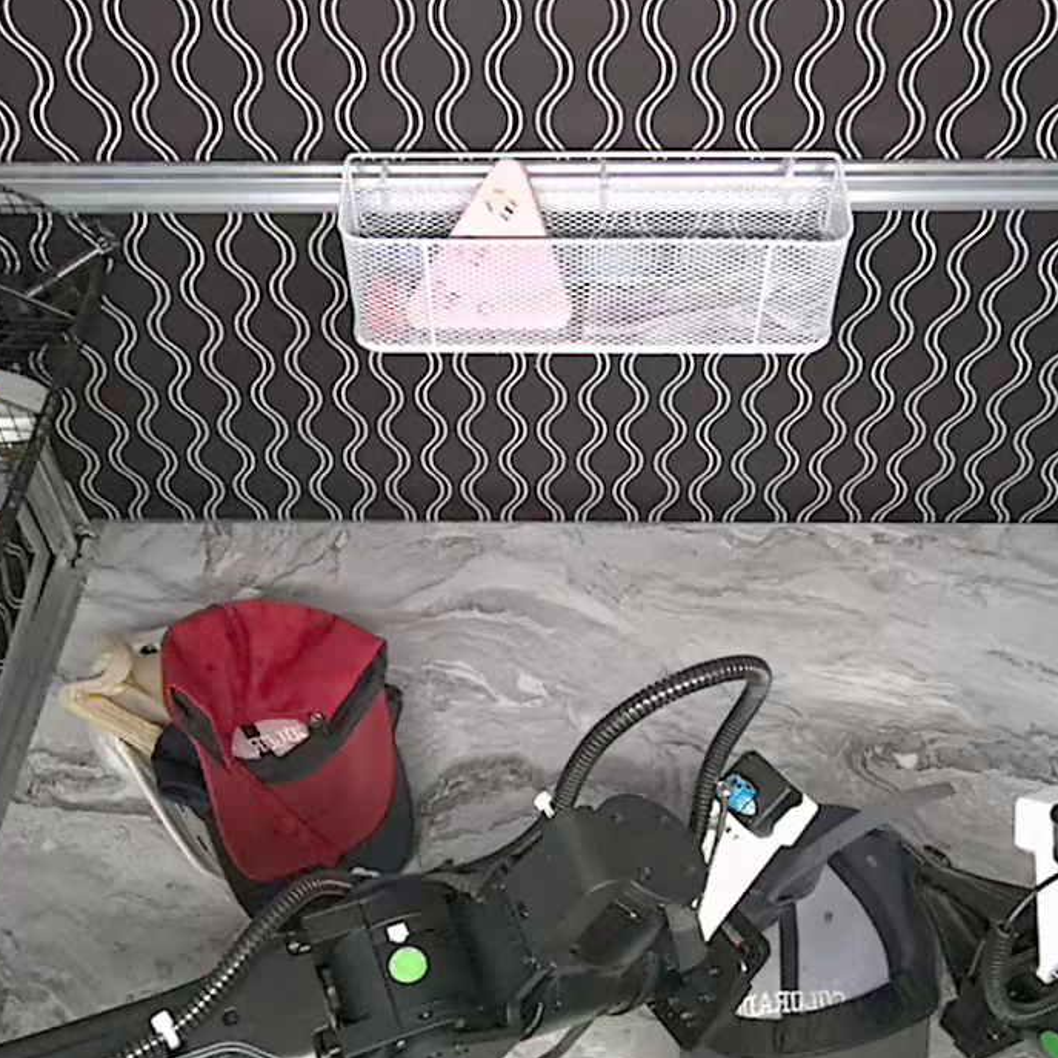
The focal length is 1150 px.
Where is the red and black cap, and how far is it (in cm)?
(285, 723), 95.3 cm
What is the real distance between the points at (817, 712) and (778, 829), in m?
0.533
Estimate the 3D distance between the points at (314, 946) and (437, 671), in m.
0.649
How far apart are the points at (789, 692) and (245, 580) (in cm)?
56.4
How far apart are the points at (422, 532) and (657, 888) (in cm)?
81.1
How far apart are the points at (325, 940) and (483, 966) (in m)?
0.072
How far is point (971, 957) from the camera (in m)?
0.637
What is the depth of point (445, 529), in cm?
124.4
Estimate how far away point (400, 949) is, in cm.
47.6
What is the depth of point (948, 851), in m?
0.996
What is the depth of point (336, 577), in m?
1.191
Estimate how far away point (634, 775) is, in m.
1.038
